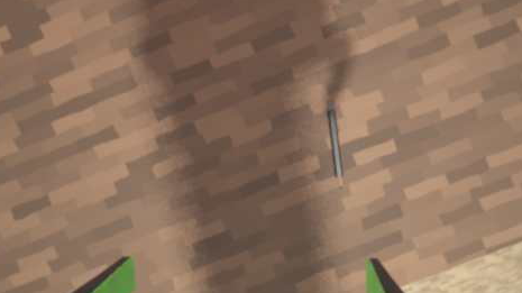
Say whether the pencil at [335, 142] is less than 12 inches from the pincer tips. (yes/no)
Yes
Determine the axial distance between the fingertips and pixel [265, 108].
About 23.4 centimetres
